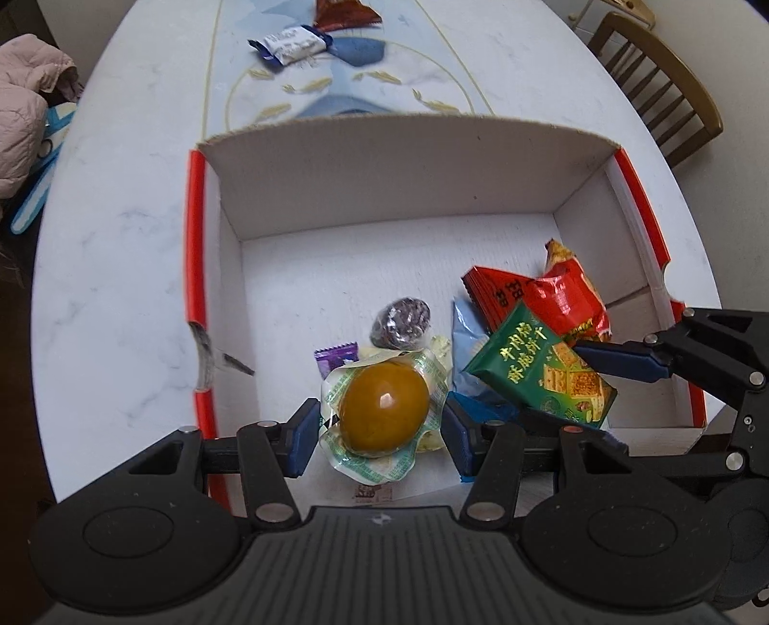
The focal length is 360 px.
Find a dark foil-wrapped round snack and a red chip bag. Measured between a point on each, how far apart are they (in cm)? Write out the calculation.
Dark foil-wrapped round snack: pixel (402, 324), depth: about 22.1 cm
Red chip bag: pixel (564, 298), depth: about 20.5 cm
Difference in the image plane: about 10.4 cm
Depth difference = 22.1 - 20.5 = 1.6 cm
Straight-line distance = sqrt(difference in the image plane^2 + depth difference^2) = sqrt(10.4^2 + 1.6^2) = 10.5 cm
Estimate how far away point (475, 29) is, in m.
0.38
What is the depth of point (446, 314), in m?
0.26
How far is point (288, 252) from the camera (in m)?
0.25
